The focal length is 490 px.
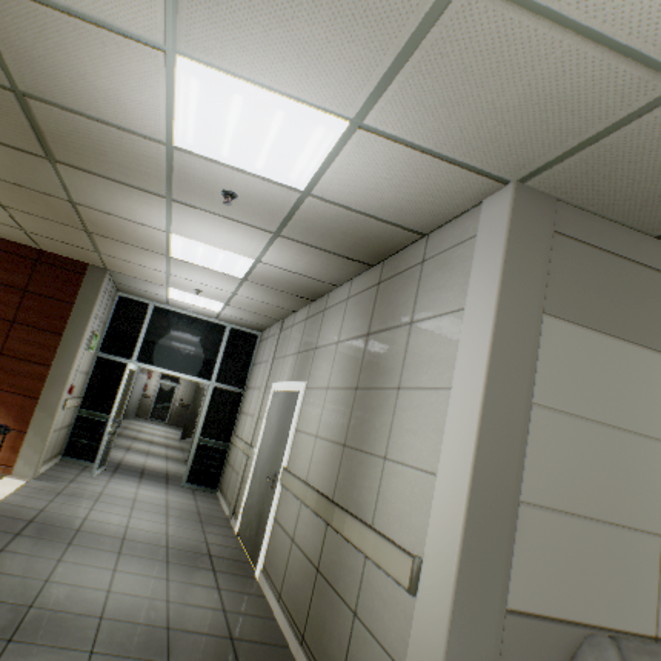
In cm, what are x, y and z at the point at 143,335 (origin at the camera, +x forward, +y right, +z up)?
(958, -374, -8)

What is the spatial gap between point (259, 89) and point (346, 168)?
0.79 metres

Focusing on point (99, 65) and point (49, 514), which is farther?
point (49, 514)

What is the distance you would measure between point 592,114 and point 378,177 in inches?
48.7

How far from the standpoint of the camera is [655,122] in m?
2.15

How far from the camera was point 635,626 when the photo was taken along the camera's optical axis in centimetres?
276

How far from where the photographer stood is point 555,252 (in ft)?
9.48

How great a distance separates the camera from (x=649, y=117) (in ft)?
6.98

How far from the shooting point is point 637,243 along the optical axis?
10.1 ft

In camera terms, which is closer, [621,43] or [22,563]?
[621,43]

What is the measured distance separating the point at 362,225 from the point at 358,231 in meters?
0.13

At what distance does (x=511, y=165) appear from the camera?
2667 millimetres

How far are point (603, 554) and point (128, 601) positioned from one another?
3504 millimetres

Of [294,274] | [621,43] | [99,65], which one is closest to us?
[621,43]

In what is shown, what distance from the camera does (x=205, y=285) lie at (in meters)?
7.18

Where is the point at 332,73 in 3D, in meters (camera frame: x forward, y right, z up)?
(2.23, 0.01, 1.21)

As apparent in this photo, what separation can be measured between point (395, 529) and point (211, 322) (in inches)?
301

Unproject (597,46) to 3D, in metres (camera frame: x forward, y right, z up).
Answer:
(1.83, 0.99, 1.06)

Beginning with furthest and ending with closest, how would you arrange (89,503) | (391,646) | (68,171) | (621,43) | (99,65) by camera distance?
1. (89,503)
2. (68,171)
3. (391,646)
4. (99,65)
5. (621,43)

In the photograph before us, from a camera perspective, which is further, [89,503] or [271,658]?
[89,503]

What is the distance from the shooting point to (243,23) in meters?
2.03

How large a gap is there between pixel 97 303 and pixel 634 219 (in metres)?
7.26

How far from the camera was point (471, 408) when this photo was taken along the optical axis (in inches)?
104
